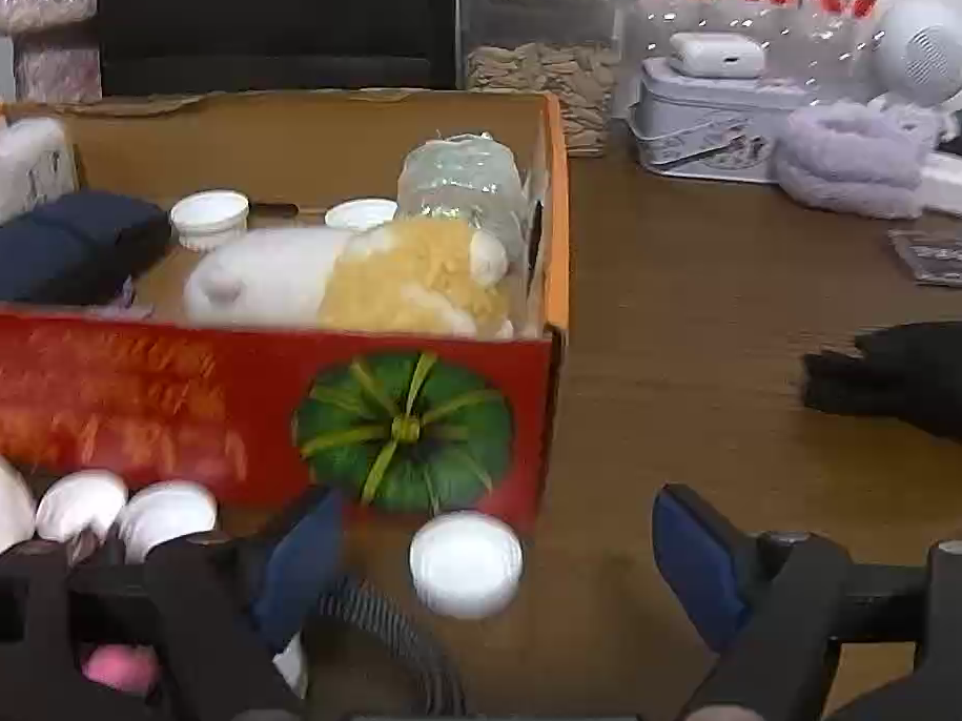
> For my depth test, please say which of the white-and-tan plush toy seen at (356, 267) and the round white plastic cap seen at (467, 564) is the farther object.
In terms of distance to the camera, between the white-and-tan plush toy seen at (356, 267) and the round white plastic cap seen at (467, 564) the larger belongs to the white-and-tan plush toy.
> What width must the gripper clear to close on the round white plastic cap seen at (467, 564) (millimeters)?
To grasp the round white plastic cap seen at (467, 564), the gripper must open about 31 millimeters.
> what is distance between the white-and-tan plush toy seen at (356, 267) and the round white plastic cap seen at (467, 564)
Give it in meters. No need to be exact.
Taking depth into account, the white-and-tan plush toy seen at (356, 267) and the round white plastic cap seen at (467, 564) are 0.10 meters apart.
